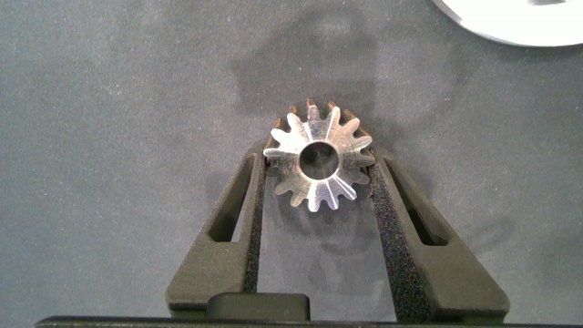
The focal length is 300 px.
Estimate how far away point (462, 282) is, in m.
0.07
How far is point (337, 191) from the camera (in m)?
0.12
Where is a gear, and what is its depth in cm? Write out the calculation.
Location: (319, 159)
Endpoints: (292, 191), (347, 121)
Size in the image = √((347 - 292)² + (191 - 121)²) = 89 px
True size ≈ 3.6 cm
Depth = focal length · true size / size in the image = 300 · 3.6 / 89 = 12.1 cm
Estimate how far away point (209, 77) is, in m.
0.13
